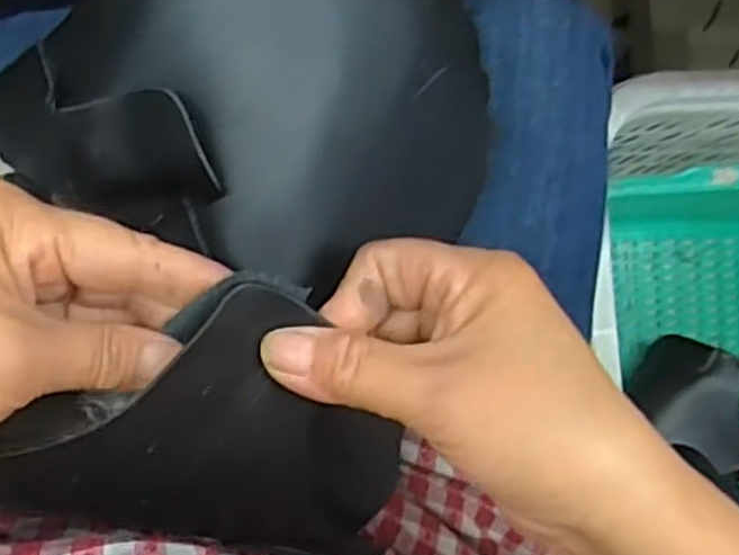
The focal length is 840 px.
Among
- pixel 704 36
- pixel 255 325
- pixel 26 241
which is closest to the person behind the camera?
pixel 26 241

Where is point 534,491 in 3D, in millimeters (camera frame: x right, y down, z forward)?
(48, 62, 249)

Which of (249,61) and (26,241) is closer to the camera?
(26,241)

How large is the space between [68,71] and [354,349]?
155 mm

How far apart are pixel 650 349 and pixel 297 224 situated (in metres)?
0.930

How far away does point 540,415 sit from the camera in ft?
0.822

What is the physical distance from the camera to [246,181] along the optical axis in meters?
0.299

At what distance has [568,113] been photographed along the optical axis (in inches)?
16.20

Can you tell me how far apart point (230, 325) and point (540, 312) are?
98mm

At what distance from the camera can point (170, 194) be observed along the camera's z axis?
0.305 m

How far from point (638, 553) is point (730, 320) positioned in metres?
1.026

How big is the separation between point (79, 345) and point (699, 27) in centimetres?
109.4

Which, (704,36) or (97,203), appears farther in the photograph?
(704,36)

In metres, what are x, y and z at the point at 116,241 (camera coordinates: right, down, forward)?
(-0.078, -0.011, 0.256)

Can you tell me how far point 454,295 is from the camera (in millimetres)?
272

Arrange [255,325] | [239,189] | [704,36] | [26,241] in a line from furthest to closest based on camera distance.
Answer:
[704,36] > [239,189] > [255,325] > [26,241]

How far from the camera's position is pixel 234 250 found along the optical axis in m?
0.304

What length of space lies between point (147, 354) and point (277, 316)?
0.142 ft

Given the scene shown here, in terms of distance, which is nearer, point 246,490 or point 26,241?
point 26,241

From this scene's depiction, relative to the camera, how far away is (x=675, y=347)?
1114 millimetres

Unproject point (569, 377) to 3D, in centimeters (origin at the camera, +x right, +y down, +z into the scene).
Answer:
(6.0, 3.0, 25.8)

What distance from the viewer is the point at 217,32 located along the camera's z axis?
0.938 feet

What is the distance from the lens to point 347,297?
0.285 m
